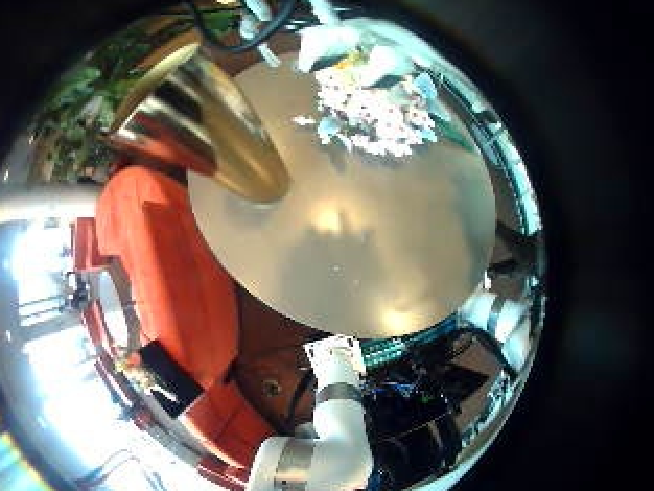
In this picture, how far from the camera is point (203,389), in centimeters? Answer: 36.6cm
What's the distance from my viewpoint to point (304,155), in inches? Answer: 12.2in
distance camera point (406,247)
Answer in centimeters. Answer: 31.3cm
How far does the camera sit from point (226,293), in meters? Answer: 0.875m
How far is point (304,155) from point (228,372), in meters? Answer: 1.587m
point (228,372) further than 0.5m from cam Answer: yes
